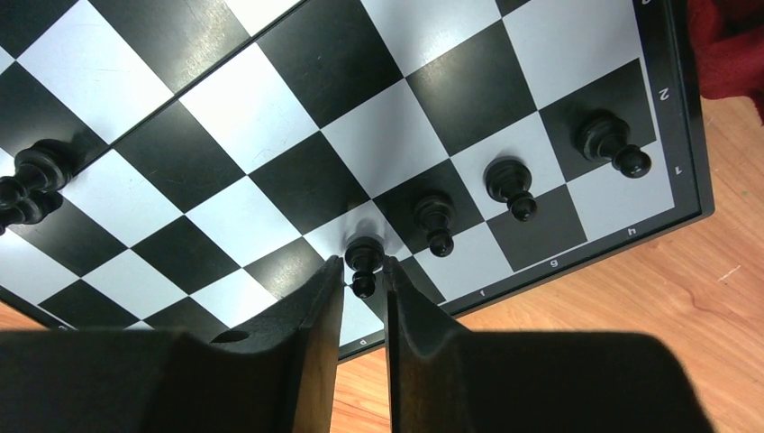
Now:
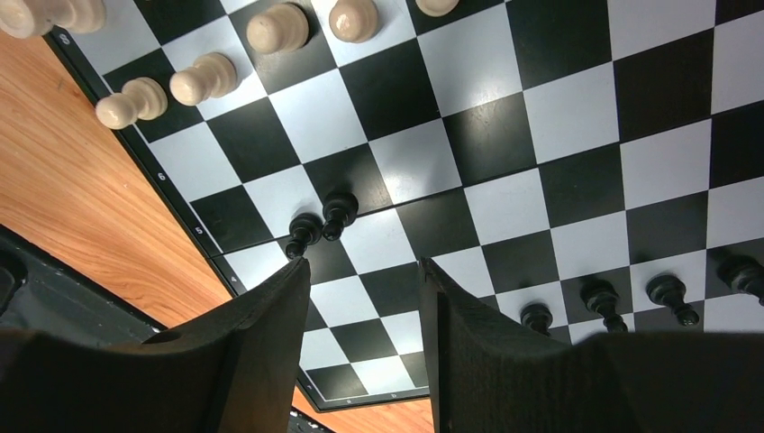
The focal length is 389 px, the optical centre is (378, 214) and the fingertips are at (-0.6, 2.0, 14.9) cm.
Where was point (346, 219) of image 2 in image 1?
[53, 181]
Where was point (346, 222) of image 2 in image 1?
[54, 184]
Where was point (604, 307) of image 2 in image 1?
[429, 219]
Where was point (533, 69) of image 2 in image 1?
out of view
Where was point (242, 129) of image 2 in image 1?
out of view
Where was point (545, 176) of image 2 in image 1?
[272, 53]
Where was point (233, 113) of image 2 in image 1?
out of view
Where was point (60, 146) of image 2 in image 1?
out of view
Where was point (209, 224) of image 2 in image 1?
out of view
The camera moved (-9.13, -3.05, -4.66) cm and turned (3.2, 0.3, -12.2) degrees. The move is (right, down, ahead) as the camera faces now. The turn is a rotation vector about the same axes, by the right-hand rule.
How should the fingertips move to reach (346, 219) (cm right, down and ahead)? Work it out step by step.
In image 1: (53, 181)
Lens distortion: small
Without the rotation = (53, 181) rotated by (-3.2, -0.3, 12.2) degrees = (64, 135)
Shift in x = 64 - 346 = -282 px
Pixels from centre = 64 - 378 = -314 px
Depth = (focal length · move right - pixels from centre · move ahead) / shift = (389 · (-9.13) - (-314) · (-4.66)) / (-282) = (-3551.57 - 1463.24) / (-282) = -5014.81 / (-282) = 17.8 cm
Right of the camera = (x - centre x) · depth / focal length = (346 - 378) · 17.8 / 389 = -1.5 cm
Down from the camera = (y - centre y) · depth / focal length = (219 - 214) · 17.8 / 389 = 0.2 cm
From the fingertips = (right, down, depth) - fingertips = (-1.5, 0.2, 17.8) - (-0.6, 2.0, 14.9) = (-0.9, -1.8, 2.9) cm
Between the fingers? no
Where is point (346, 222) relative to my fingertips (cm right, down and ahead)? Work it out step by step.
In image 1: (54, 184)
Lens distortion: small
Without the rotation = (54, 184) rotated by (-3.2, -0.3, 12.2) degrees = (64, 138)
Shift in x = 64 - 346 = -282 px
Pixels from centre = 64 - 378 = -314 px
Depth = (focal length · move right - pixels from centre · move ahead) / shift = (389 · (-9.13) - (-314) · (-4.66)) / (-282) = (-3551.57 - 1463.24) / (-282) = -5014.81 / (-282) = 17.8 cm
Right of the camera = (x - centre x) · depth / focal length = (346 - 378) · 17.8 / 389 = -1.5 cm
Down from the camera = (y - centre y) · depth / focal length = (222 - 214) · 17.8 / 389 = 0.4 cm
From the fingertips = (right, down, depth) - fingertips = (-1.5, 0.4, 17.8) - (-0.6, 2.0, 14.9) = (-0.9, -1.6, 2.9) cm
Between the fingers? no
